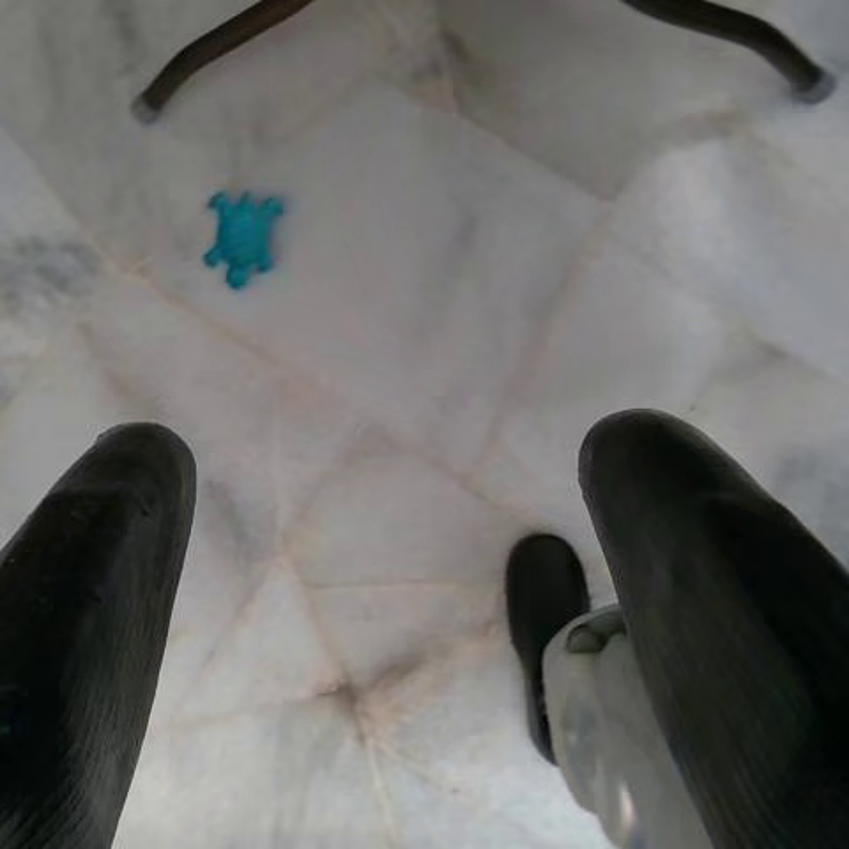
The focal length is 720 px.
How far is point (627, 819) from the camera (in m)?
0.239
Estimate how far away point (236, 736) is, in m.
0.649
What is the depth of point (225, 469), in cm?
66.8
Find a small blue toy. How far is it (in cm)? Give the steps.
Position in the image: (243, 246)
Edge pixels: (238, 289), (247, 194)
Apparent span = √((247 - 238)² + (289 - 194)²) = 95 px
Actual span ≈ 8.9 cm
Depth = focal length × actual span / apparent span = 720 × 8.9 / 95 = 67.5 cm
